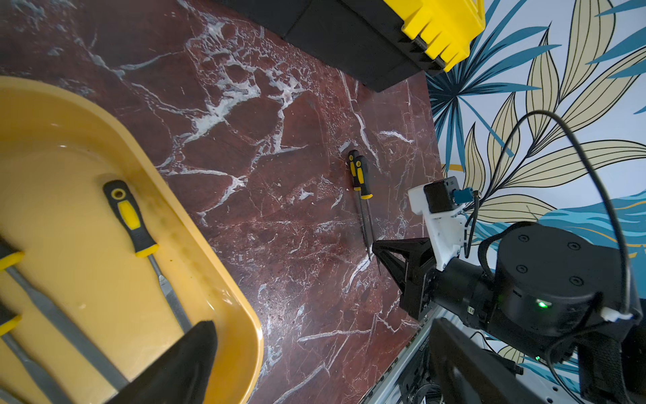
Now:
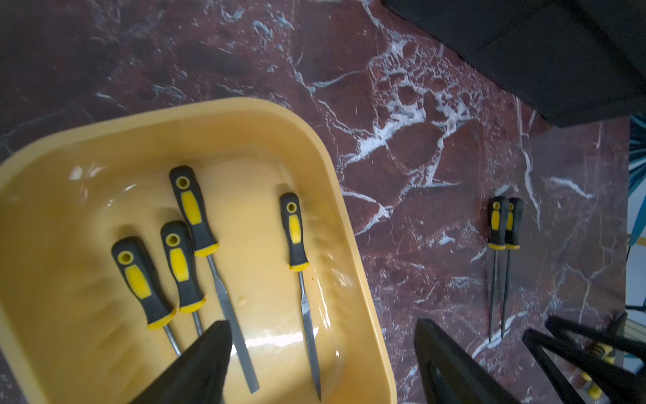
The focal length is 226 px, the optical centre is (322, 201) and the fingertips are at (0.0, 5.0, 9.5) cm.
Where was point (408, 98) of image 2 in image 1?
[239, 76]
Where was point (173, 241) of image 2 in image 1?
out of view
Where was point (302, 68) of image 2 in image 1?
[101, 50]
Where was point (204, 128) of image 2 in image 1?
out of view
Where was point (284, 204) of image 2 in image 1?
[108, 192]
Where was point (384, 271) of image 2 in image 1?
[251, 234]
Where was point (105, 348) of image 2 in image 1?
out of view
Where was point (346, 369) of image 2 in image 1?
[229, 330]
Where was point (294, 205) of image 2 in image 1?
[122, 191]
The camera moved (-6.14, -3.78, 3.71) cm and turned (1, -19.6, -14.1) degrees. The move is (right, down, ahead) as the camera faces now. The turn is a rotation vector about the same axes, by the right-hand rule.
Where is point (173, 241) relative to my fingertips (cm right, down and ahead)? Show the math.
In image 1: out of view, so can't triangulate
Depth by eye ≈ 15.6 cm
Right of the camera ≈ -10.3 cm
Down from the camera ≈ 2.6 cm
Offset = (right, down, depth) - fingertips = (-10.3, 2.6, 15.6) - (0.0, 5.0, 9.5) = (-10.3, -2.4, 6.1) cm
Is that point where the fingertips would close? no
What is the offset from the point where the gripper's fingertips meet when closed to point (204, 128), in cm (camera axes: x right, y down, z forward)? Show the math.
In image 1: out of view, so can't triangulate
Depth by eye ≈ 13.3 cm
Right of the camera ≈ -7.0 cm
Down from the camera ≈ -4.0 cm
Offset = (right, down, depth) - fingertips = (-7.0, -4.0, 13.3) - (0.0, 5.0, 9.5) = (-7.0, -9.0, 3.8) cm
Is that point where the fingertips would close? no
